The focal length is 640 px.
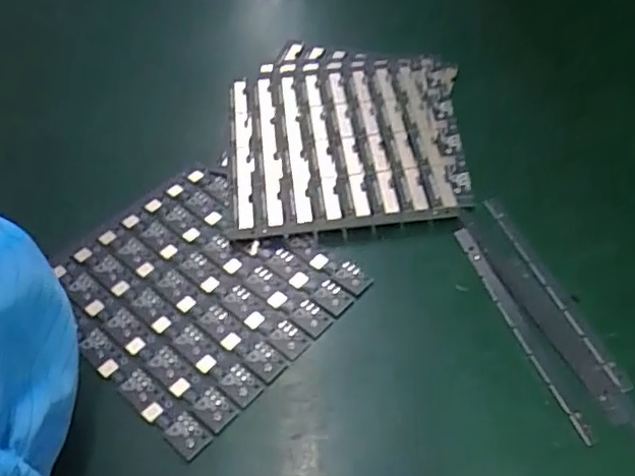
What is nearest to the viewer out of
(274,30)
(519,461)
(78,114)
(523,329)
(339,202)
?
(519,461)

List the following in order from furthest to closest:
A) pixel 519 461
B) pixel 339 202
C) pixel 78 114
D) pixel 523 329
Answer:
pixel 78 114 → pixel 339 202 → pixel 523 329 → pixel 519 461

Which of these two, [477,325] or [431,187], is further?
[431,187]

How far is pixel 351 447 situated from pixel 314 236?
89mm

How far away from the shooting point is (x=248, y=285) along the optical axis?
9.92 inches

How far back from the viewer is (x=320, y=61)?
1.124 feet

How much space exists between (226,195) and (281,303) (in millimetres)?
61

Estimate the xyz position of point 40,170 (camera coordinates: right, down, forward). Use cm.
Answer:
(-15.9, -3.9, 36.5)

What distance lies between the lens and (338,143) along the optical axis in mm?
293

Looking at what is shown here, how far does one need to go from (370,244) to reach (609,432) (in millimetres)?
110

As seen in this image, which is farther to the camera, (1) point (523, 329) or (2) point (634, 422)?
(1) point (523, 329)

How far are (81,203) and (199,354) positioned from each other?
0.200m

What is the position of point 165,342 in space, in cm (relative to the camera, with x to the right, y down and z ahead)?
(-5.7, 3.9, 23.7)

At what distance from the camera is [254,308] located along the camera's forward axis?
0.805 feet

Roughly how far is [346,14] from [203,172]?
0.680 feet

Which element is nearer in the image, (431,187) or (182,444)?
(182,444)

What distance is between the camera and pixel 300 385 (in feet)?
0.731

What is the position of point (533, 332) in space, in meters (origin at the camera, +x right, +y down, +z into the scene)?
(0.079, 0.034, 0.233)

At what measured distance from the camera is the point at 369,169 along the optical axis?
0.282 m

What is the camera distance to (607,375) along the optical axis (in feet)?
0.731

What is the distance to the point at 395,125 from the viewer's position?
0.299 meters

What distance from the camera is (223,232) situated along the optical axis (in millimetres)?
268

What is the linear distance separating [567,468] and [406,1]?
14.32 inches
